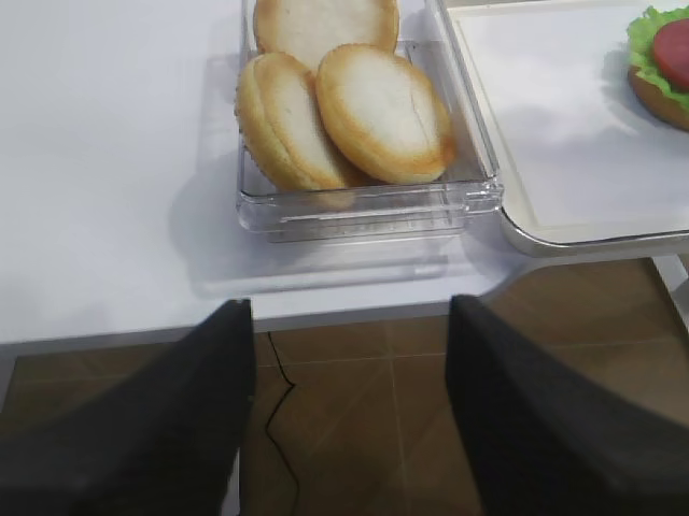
is the spot at pixel column 430, row 372 closer than 60 inches to the camera
=> yes
The spot at pixel column 47, row 135 and the spot at pixel column 135, row 244: which one is nearer to the camera?
=> the spot at pixel column 135, row 244
What distance is there between the spot at pixel column 430, row 372 and the spot at pixel column 635, row 386?
=> 15.9 inches
Measure the spot at pixel column 47, row 135 to the spot at pixel column 135, row 244, straight line.
=> 4.7 inches
Report the depth value at the spot at pixel column 635, row 386.
=> 41.5 inches
How far away does the spot at pixel column 395, row 398 sit from the point where this was shot?
=> 41.1 inches
